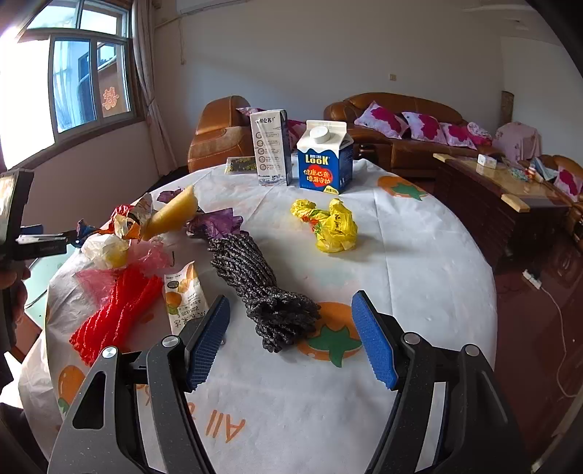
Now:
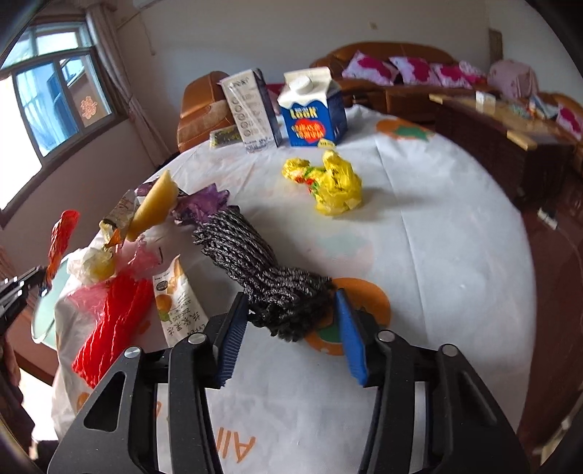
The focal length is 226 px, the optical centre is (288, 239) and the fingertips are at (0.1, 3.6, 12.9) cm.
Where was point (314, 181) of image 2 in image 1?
[318, 222]
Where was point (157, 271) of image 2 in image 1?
[169, 272]
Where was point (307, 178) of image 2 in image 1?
[312, 218]
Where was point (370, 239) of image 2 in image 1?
[358, 275]
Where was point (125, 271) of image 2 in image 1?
[136, 265]
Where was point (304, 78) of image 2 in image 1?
[323, 128]
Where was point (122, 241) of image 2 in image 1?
[140, 237]
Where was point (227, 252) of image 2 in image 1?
[234, 268]
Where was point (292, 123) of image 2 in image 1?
[305, 167]
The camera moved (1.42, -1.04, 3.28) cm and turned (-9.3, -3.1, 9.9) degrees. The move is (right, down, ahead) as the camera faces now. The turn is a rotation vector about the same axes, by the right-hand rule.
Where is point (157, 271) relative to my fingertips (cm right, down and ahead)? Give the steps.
Match in image 1: (169, 272)
Lens distortion: too large to triangulate
Depth by eye ≈ 17.6 cm
Right of the camera ≈ -11.7 cm
Down from the camera ≈ 2.9 cm
Offset = (right, down, depth) - fingertips = (-11.7, 2.9, 17.6) - (0.1, 3.6, 12.9) = (-11.8, -0.7, 4.7) cm
Would the fingertips close on that exact spot? no
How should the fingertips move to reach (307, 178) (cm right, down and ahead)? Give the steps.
Match in image 1: (312, 218)
Lens distortion: small
Corrected for the turn = (312, 218) rotated by (9.3, 3.1, -9.9) degrees = (318, 175)
Parallax in x = 318 - 307 = 11 px
Pixels from centre = 318 - 288 = 30 px
Depth = (focal length × move right - pixels from centre × move ahead) / parallax = (226 × 1.42 - 30 × 3.28) / 11 = (320.92 - 98.4) / 11 = 222.52 / 11 = 20.2 cm
Right of the camera ≈ 1.8 cm
Down from the camera ≈ -5.7 cm
Offset = (right, down, depth) - fingertips = (1.8, -5.7, 20.2) - (0.1, 3.6, 12.9) = (1.7, -9.3, 7.3) cm
Would the fingertips close on that exact spot? no
